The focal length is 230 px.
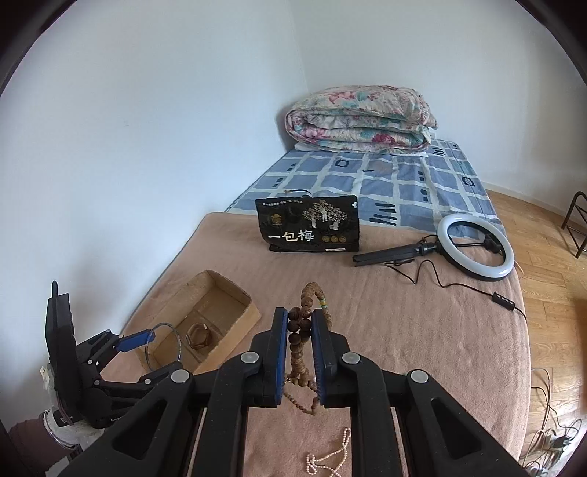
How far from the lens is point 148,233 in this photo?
0.55 meters

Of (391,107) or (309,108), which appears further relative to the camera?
(309,108)

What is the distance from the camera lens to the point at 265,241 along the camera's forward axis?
624mm

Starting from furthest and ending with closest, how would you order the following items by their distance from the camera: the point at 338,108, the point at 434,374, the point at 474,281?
the point at 338,108
the point at 474,281
the point at 434,374

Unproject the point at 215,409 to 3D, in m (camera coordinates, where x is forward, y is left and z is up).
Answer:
(0.050, 0.023, -0.044)

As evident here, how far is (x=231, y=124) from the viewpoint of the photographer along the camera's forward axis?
75.4cm

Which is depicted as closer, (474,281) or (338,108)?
(474,281)

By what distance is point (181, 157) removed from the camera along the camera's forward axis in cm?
59.8

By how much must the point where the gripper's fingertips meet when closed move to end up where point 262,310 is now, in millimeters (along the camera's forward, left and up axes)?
(338, 70, -82)

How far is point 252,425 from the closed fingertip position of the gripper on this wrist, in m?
0.31

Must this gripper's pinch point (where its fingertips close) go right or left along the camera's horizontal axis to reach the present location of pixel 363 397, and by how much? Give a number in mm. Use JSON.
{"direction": "right", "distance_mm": 20}

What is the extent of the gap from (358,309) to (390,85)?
138.9cm

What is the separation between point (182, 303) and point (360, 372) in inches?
19.49

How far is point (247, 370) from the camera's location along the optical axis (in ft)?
0.23

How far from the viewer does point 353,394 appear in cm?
6.4

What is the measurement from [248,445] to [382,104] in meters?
1.20

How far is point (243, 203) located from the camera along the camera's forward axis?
2.726 feet

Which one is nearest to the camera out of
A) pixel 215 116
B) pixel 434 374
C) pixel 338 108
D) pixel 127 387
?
pixel 127 387

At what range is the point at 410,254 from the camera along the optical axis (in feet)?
1.58

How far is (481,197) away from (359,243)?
605mm

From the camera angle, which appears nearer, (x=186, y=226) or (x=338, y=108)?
(x=186, y=226)

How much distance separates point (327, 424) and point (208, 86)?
986 mm

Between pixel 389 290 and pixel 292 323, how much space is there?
386 mm

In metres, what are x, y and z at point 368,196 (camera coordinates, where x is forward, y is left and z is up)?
(0.730, -0.251, 0.202)

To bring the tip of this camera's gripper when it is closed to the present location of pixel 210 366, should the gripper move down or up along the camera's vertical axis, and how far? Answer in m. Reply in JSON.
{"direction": "down", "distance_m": 0.167}

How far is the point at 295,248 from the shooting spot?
0.56 meters

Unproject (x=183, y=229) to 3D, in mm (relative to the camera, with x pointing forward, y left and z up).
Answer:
(671, 365, 85)
